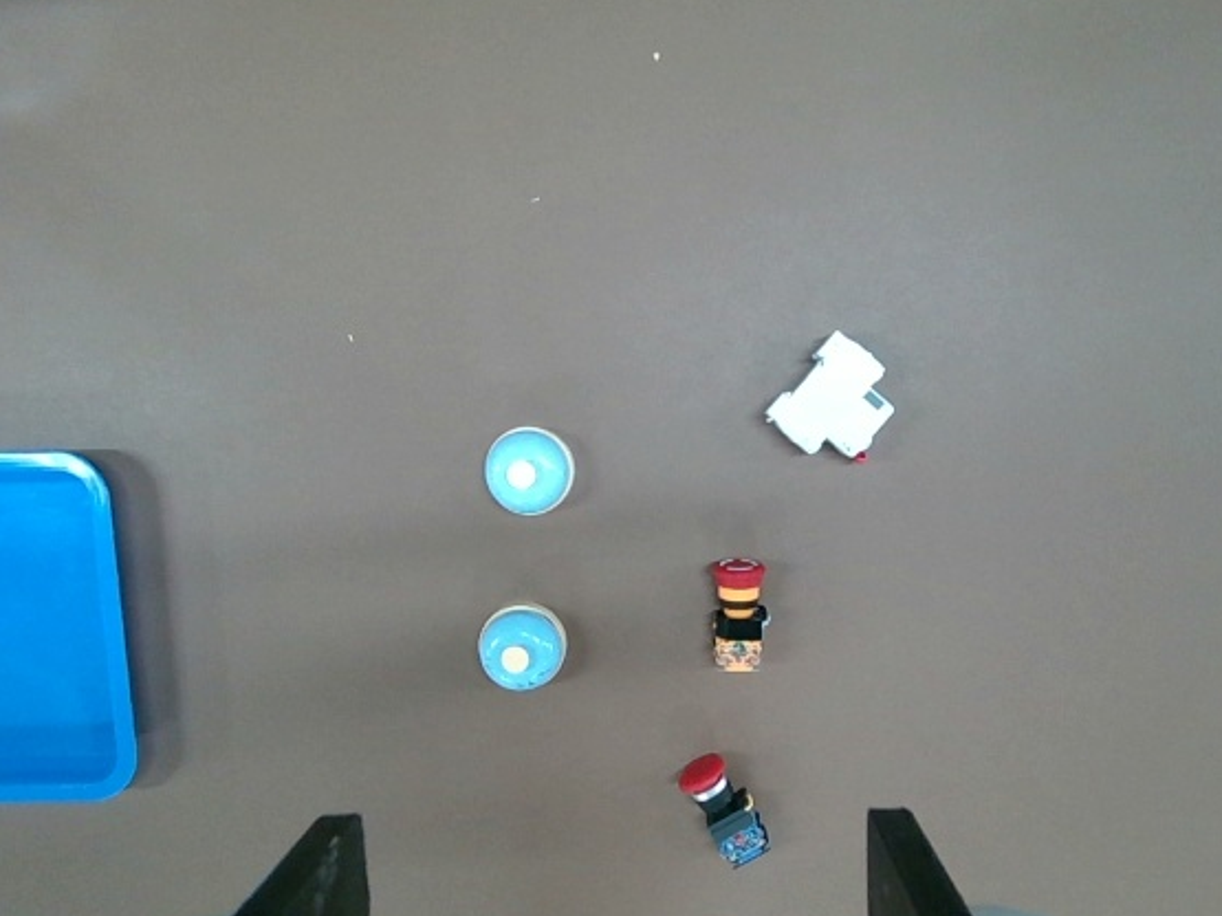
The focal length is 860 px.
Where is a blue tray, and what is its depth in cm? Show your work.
Location: (47, 710)
Edge pixels: (49, 454), (49, 800)
Size in the image = 800 - 454 = 346 px
Physical size ≈ 26.2 cm
Distance = focal length × physical size / size in the image = 860 × 26.2 / 346 = 65.1 cm
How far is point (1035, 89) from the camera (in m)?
0.581
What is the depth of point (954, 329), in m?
0.603
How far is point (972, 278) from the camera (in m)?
0.599
